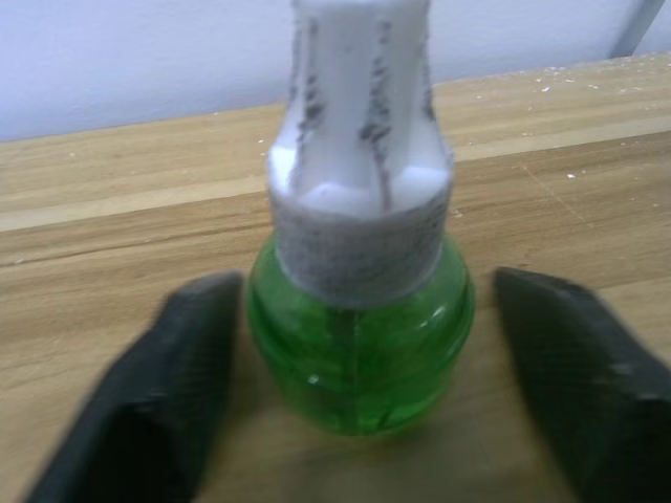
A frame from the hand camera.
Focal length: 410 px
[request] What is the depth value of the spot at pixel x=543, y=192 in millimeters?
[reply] 135
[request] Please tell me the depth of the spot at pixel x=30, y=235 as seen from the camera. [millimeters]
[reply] 128
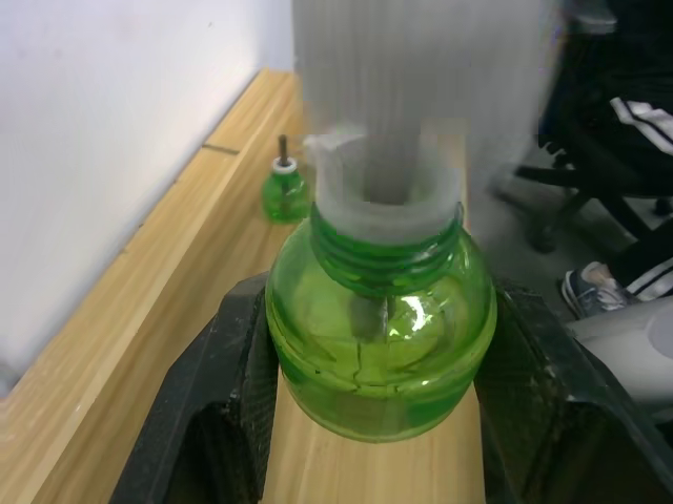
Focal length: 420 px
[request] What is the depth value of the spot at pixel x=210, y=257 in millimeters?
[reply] 346
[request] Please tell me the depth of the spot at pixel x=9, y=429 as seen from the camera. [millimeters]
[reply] 246
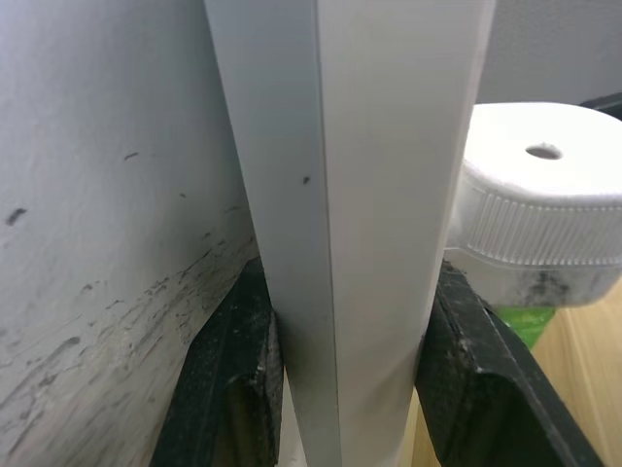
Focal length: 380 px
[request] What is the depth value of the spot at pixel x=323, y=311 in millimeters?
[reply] 62
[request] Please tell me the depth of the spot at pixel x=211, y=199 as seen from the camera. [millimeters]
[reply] 80
